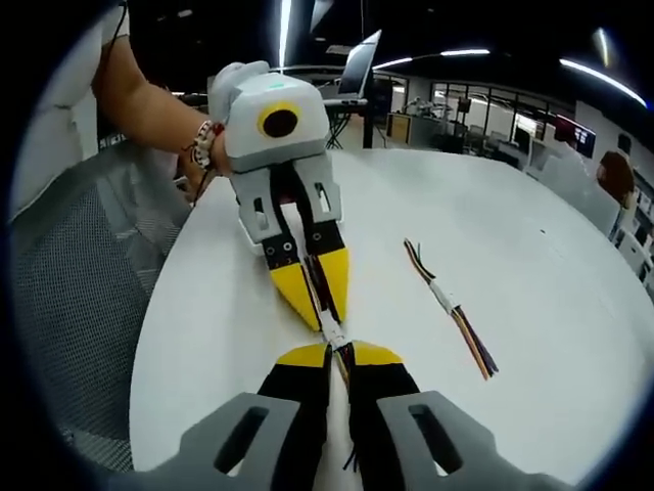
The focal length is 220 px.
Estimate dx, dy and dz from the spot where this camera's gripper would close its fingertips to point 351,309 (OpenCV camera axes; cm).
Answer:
(0.2, -0.8, 3.7)

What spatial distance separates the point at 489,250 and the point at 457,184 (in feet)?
0.776

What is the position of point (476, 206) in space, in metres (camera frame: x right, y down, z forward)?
(0.253, -0.077, 0.320)

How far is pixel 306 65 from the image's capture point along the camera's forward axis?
4445 millimetres

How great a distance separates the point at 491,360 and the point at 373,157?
0.535 m

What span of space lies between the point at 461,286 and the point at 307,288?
0.145 metres

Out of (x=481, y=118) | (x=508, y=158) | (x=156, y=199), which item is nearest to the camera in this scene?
(x=156, y=199)

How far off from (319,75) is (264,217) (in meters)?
6.639

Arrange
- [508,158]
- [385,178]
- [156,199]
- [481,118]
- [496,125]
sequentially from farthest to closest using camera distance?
[481,118]
[496,125]
[508,158]
[385,178]
[156,199]

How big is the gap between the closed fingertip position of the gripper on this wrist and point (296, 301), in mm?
42

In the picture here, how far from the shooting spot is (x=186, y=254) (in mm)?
217

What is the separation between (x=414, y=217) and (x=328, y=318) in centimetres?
19.7

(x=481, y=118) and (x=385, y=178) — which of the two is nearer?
(x=385, y=178)

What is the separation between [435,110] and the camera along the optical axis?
163.65 inches

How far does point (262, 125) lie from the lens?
0.372 ft

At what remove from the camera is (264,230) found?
14.4 centimetres

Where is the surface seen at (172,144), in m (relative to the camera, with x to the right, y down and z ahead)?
(-0.202, -0.130, 0.190)

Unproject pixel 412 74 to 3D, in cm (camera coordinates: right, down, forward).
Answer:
(225.5, -505.4, 441.8)

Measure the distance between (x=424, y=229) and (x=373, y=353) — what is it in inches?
7.74

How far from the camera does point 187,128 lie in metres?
0.184

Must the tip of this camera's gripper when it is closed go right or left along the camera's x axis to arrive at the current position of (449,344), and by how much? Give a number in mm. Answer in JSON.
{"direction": "right", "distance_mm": 75}

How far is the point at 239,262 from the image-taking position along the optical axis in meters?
0.207

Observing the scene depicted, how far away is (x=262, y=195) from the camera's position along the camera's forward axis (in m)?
0.152

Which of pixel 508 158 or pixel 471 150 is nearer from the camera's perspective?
pixel 508 158

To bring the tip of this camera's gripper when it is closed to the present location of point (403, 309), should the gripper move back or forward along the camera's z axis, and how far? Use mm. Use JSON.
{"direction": "forward", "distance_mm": 35}

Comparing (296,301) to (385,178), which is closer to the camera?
(296,301)

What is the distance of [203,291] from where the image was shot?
175 millimetres
